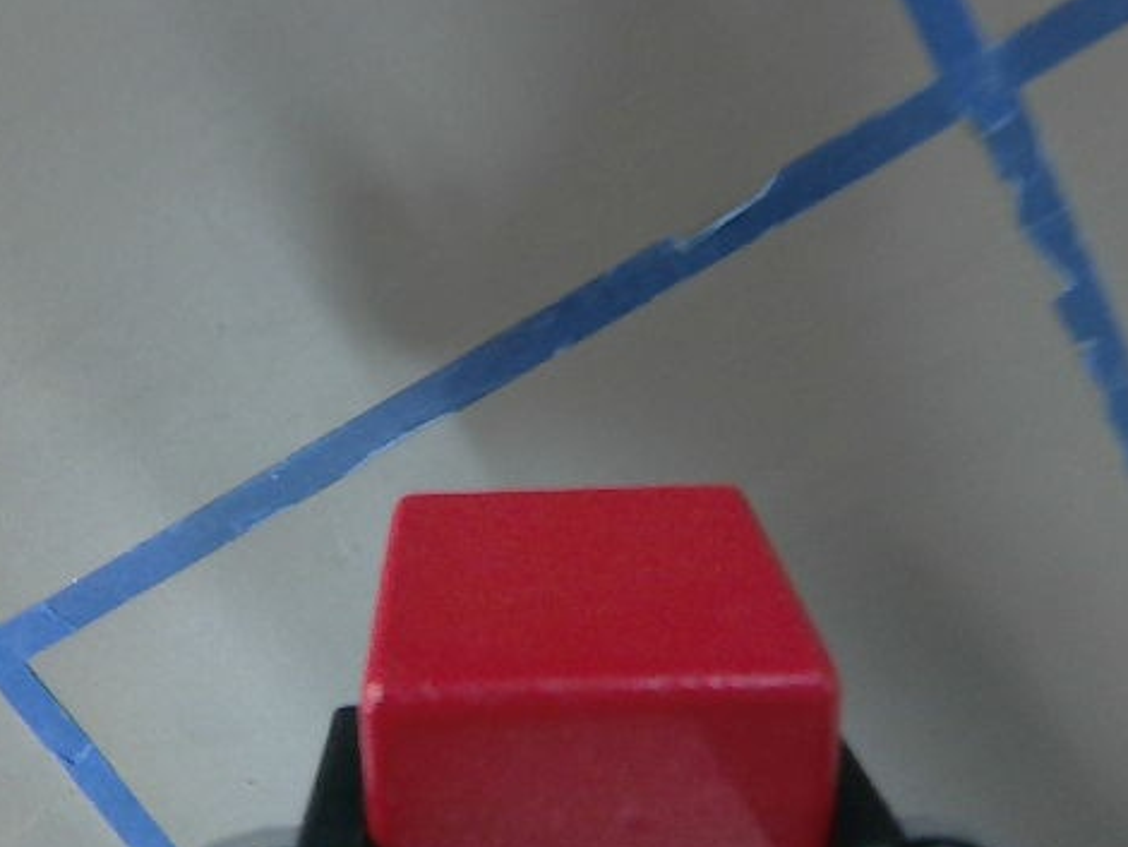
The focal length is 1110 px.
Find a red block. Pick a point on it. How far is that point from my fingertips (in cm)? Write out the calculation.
Where the fingertips would meet: pixel (575, 763), depth ≈ 16.0 cm
Red block: pixel (603, 701), depth ≈ 11.4 cm
Forward = object depth - fingertip depth = 11.4 - 16.0 = -4.6 cm
Right of the fingertips ≈ -0.1 cm
Down from the fingertips ≈ -2.3 cm
Distance = √(forward² + right² + down²) = √((-4.6)² + (-0.1)² + (-2.3)²) = 5.1 cm
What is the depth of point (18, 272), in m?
0.23
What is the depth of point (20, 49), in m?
0.21
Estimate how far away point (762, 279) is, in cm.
22.4
